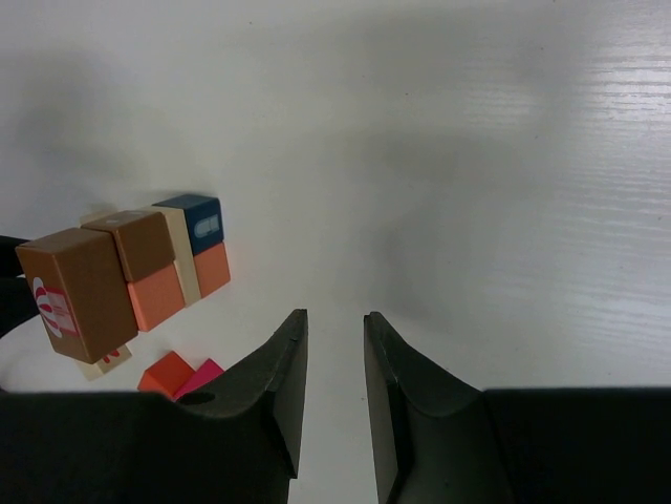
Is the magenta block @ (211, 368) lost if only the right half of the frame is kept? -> yes
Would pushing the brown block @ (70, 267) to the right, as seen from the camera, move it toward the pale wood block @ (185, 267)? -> yes
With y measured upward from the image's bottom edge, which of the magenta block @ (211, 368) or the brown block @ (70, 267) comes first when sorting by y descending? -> the brown block
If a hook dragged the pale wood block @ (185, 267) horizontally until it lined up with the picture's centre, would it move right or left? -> right
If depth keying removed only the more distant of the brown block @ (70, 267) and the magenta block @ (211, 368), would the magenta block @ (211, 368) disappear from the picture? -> yes
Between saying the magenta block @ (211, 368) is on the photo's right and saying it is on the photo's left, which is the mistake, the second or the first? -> the first
